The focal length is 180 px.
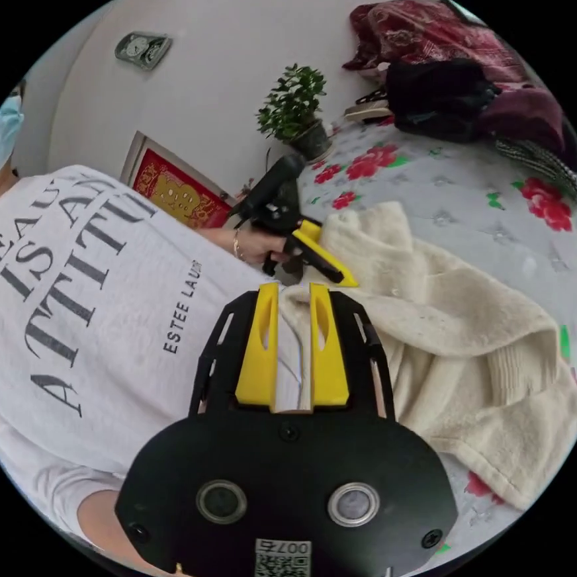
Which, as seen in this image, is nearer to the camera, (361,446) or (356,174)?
(361,446)

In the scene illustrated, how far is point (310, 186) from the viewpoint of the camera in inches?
27.57

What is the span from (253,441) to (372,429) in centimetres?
3.5

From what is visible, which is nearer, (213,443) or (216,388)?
(213,443)

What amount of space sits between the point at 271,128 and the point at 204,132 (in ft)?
2.15

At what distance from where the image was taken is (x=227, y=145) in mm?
990

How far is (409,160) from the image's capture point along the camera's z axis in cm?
39.5

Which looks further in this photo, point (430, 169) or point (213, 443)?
point (430, 169)

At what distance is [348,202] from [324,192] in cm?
15.6

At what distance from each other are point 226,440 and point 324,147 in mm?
1030

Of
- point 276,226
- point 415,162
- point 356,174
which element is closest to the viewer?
point 276,226

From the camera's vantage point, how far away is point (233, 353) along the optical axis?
0.07 meters

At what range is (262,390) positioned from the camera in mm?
61

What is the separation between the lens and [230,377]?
0.213ft

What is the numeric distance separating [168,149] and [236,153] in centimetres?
51.8

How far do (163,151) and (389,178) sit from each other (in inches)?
58.34

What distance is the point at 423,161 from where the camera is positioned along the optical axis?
0.36m

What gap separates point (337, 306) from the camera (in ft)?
0.32

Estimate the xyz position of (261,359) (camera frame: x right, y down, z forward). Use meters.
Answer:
(-0.011, 0.029, 0.072)

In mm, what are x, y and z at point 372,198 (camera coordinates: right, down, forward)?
(224, -239, 433)

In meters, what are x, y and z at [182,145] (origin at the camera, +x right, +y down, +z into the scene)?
(-0.731, -0.995, 0.935)

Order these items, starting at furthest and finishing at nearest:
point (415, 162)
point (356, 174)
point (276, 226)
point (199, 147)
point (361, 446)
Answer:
point (199, 147) → point (356, 174) → point (415, 162) → point (276, 226) → point (361, 446)

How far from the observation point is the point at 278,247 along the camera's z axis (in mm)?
258
